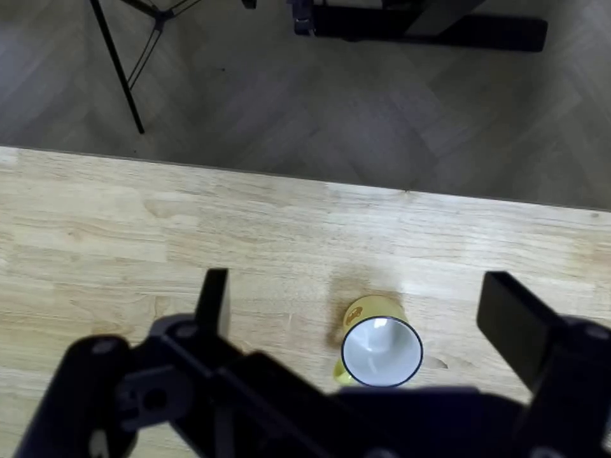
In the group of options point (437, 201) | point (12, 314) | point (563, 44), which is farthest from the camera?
point (563, 44)

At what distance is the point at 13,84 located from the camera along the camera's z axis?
127.9 centimetres

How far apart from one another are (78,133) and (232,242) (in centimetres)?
91.7

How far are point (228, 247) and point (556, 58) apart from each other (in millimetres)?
1030

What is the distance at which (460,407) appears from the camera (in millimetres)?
94

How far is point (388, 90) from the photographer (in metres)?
1.248

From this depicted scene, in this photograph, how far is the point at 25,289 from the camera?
660mm

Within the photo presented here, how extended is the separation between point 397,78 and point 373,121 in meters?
0.122

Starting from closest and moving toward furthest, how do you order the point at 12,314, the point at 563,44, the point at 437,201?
the point at 437,201
the point at 12,314
the point at 563,44

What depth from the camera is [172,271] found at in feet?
2.118

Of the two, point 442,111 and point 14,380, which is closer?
point 14,380

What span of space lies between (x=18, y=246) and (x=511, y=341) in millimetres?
691

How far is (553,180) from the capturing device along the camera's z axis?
50.21 inches

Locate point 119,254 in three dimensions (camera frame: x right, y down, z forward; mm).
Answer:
(-263, 37, 642)

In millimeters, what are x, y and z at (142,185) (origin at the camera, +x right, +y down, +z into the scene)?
(-222, -59, 618)

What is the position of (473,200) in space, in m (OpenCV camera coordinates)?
(0.211, -0.036, 0.608)

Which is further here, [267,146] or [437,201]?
[267,146]

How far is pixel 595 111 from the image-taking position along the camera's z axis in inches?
48.69

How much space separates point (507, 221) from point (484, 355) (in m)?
0.188

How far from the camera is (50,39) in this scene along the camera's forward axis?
1.253 metres

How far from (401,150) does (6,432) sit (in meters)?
1.071

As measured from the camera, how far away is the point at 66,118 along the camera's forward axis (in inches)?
50.93

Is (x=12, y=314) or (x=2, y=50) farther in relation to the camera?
(x=2, y=50)
